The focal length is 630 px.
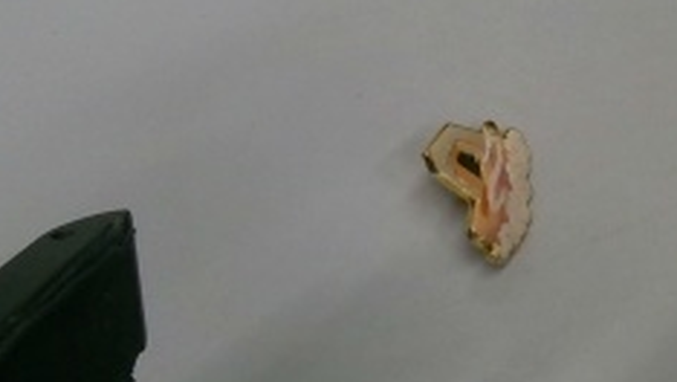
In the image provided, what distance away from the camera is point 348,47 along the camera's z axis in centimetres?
18.3

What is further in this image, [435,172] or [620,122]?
[620,122]

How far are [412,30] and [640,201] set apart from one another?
80mm

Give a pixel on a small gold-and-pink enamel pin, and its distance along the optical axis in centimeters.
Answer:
[484, 192], 14.9 centimeters

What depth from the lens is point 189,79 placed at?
0.175 m

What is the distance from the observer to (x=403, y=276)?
0.148 metres

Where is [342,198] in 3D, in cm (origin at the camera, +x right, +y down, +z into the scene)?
(0.1, 0.2, 15.8)

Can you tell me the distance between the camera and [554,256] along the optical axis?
0.152 m

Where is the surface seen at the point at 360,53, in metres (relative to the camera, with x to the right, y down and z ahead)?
(0.006, -0.039, 0.181)

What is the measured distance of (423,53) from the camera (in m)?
0.182

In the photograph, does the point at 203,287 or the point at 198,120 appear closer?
the point at 203,287

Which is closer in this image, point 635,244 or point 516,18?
point 635,244

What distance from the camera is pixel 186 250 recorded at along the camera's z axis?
15.0 cm

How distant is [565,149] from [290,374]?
9.3 centimetres

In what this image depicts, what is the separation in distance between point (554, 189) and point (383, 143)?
1.81 inches

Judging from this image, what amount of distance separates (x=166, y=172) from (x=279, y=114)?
0.033 meters

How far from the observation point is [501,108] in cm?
17.3

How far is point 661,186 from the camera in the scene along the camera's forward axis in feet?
0.533
